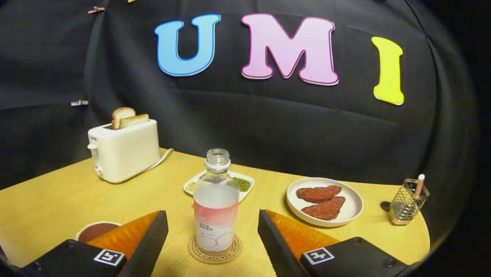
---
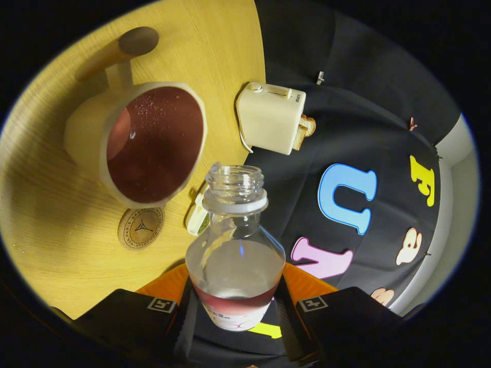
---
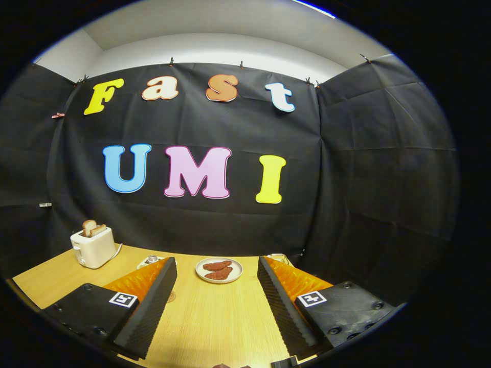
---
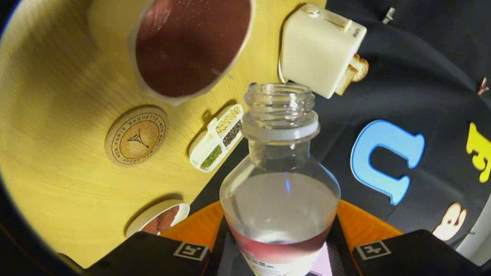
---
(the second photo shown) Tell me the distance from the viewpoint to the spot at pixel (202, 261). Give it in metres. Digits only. 0.084
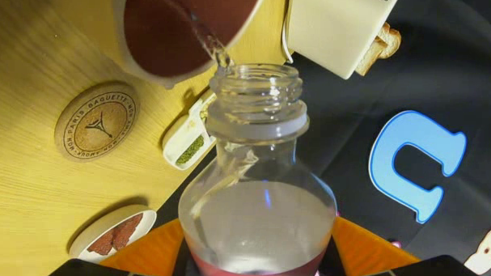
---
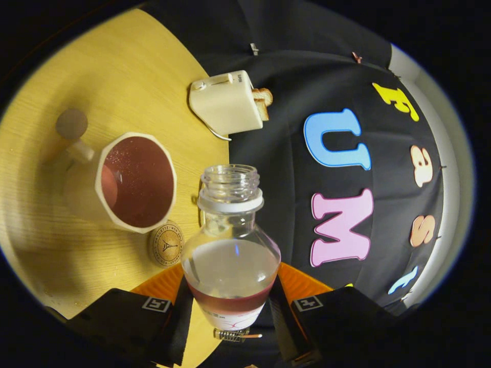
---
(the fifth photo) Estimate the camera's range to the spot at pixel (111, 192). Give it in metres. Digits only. 0.316
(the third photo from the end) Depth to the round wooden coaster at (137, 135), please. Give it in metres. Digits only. 0.213
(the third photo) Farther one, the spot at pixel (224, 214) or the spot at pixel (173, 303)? spot at pixel (224, 214)
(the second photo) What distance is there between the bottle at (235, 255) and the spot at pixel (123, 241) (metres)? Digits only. 0.180
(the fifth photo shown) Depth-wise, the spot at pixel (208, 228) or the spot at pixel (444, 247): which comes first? spot at pixel (208, 228)
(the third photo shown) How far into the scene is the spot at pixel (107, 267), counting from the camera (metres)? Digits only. 0.429
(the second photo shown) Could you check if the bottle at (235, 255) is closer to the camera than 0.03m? nope
